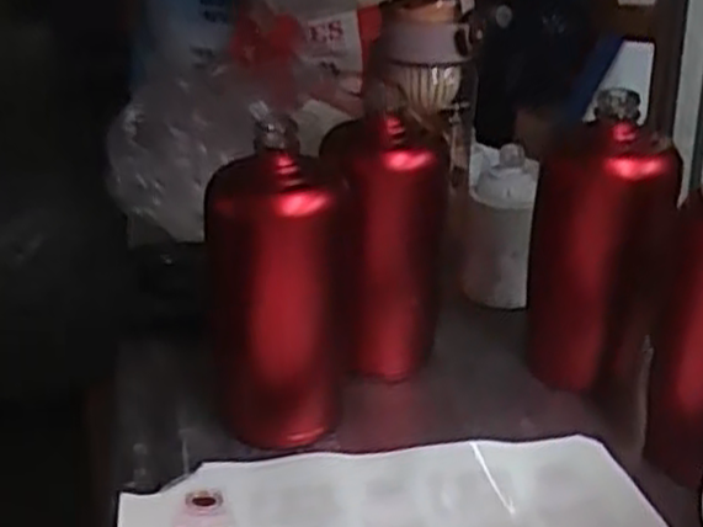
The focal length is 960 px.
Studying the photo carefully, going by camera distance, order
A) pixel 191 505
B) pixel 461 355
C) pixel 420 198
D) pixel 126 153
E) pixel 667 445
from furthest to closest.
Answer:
pixel 126 153 → pixel 461 355 → pixel 420 198 → pixel 667 445 → pixel 191 505

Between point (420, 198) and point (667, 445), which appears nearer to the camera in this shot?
point (667, 445)

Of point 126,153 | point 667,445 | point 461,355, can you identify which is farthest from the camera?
point 126,153

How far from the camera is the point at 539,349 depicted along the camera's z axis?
0.65 meters

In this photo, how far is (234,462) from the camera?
1.716 ft

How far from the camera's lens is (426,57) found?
64.8 cm

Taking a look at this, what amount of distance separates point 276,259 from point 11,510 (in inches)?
23.79

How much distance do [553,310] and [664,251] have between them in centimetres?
9.6

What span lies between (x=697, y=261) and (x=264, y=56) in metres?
0.52

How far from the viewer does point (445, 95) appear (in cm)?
67.5

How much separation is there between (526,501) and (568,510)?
2.2 centimetres

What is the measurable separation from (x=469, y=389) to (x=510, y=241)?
127 mm

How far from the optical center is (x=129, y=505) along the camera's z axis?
48.3 cm

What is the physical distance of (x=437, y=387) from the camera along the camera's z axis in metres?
0.66

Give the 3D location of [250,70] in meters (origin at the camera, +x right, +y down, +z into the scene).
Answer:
(-0.097, -0.185, 0.920)

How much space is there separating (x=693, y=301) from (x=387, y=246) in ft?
0.60

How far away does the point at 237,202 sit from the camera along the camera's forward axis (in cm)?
54.2

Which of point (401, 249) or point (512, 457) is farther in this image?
point (401, 249)

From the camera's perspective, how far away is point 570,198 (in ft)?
1.95

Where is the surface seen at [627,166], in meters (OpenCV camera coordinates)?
(0.161, -0.057, 0.568)

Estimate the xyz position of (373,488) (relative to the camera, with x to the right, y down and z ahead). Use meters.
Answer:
(0.012, 0.119, 0.511)

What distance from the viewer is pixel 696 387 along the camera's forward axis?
538 mm

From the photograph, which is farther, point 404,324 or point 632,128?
point 404,324
